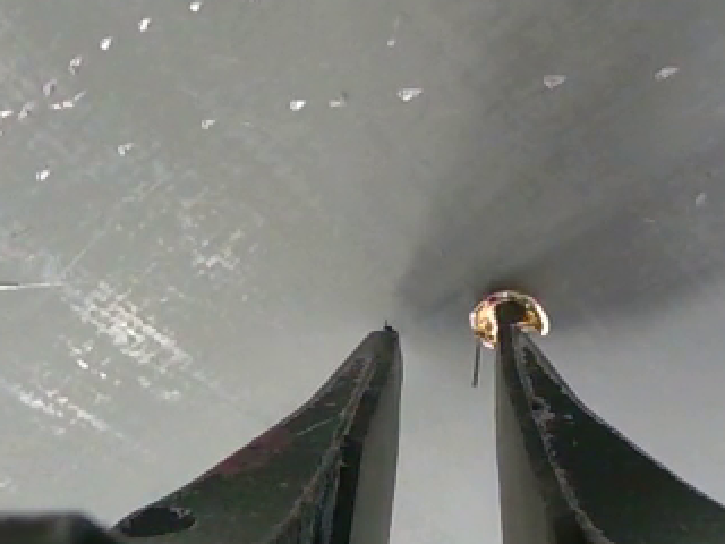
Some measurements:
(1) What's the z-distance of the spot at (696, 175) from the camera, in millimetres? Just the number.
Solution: 129
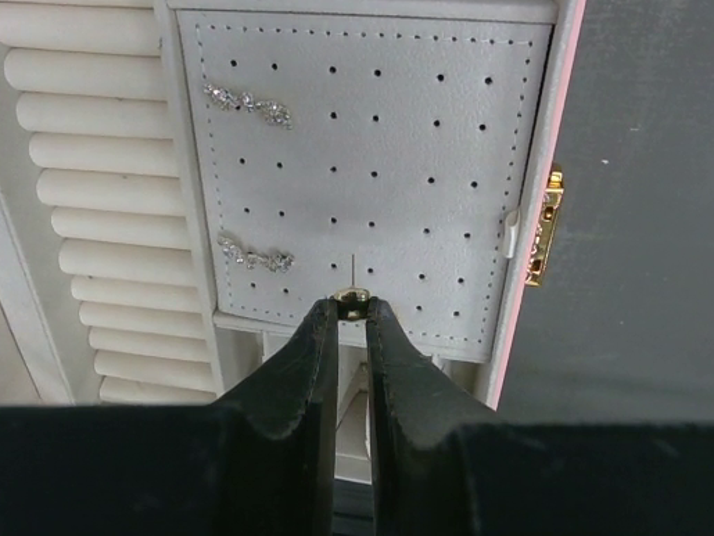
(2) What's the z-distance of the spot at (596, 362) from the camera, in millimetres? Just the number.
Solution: 271
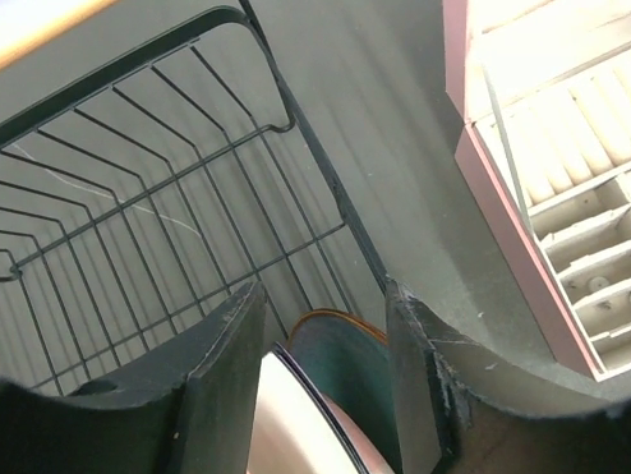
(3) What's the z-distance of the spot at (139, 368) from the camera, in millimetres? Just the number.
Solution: 84
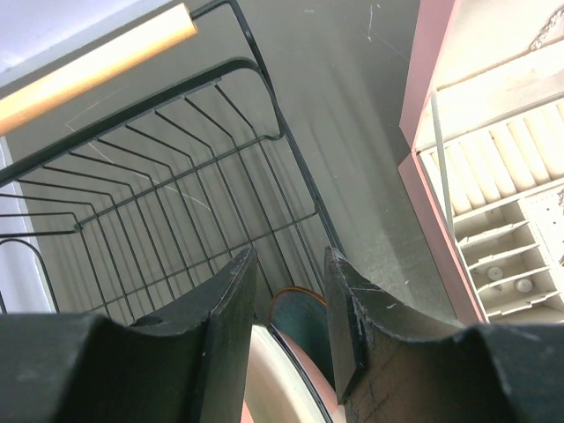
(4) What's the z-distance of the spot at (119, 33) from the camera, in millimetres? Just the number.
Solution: 447
